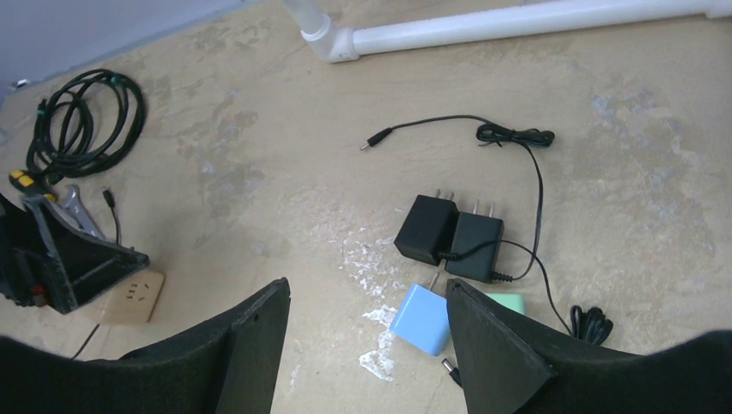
Question: I'm trying to figure out if the surface at (164,353) or the surface at (305,362) is closer to the camera. Which?
1) the surface at (305,362) 2) the surface at (164,353)
Answer: 2

Question: I'm trying to figure out if the surface at (503,244) or the surface at (459,31) is closer to the camera. Which?
1) the surface at (503,244) 2) the surface at (459,31)
Answer: 1

Question: I'm trying to figure out if the surface at (601,80) or the surface at (295,76) is closer to the camera. Which?
1) the surface at (295,76) 2) the surface at (601,80)
Answer: 2

Question: Could you estimate how far the surface at (198,377) is from the camera?
1) 2.7 inches 2) 1.4 inches 3) 0.7 inches
Answer: 1

